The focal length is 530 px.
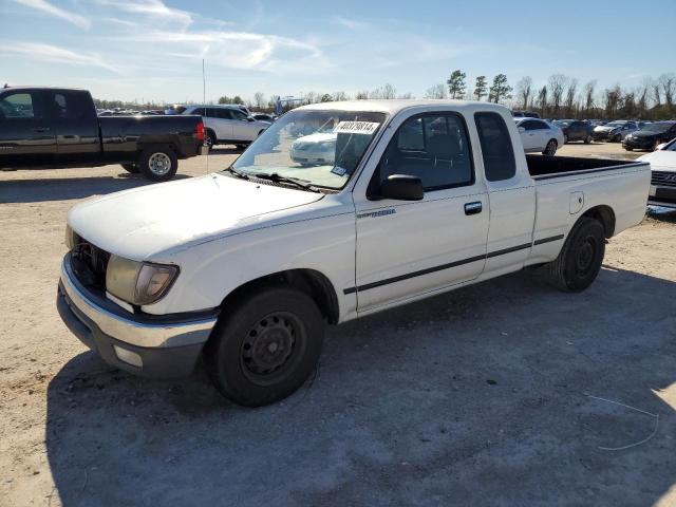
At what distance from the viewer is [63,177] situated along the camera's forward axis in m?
13.3

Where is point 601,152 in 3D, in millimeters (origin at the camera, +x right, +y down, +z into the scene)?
(13061, -4999, 26406)

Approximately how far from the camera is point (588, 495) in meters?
2.60

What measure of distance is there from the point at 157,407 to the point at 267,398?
2.24ft

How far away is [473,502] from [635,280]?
440 centimetres

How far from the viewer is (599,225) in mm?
5379

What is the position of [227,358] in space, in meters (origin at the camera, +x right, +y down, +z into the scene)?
(-0.63, 0.60, 3.05)

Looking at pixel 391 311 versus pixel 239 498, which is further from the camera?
pixel 391 311

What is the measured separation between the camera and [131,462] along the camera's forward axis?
9.20 feet

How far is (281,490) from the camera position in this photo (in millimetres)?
2609

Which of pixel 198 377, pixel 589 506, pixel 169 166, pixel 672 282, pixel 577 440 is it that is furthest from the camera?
pixel 169 166

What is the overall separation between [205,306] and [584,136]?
36216mm

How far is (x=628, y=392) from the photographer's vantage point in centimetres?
357

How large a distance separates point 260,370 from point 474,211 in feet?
6.58

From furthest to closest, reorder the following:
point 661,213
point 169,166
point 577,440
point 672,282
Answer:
point 169,166
point 661,213
point 672,282
point 577,440

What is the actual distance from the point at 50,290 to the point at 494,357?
4.17 metres

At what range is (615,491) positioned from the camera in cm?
262

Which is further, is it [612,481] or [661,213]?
[661,213]

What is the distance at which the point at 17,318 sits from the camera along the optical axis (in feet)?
14.9

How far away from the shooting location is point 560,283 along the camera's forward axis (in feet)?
17.5

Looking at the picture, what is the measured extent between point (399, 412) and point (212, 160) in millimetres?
16786

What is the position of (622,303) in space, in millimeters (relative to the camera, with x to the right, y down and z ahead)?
(2784, 491, 5211)

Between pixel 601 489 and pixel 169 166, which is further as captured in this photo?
pixel 169 166
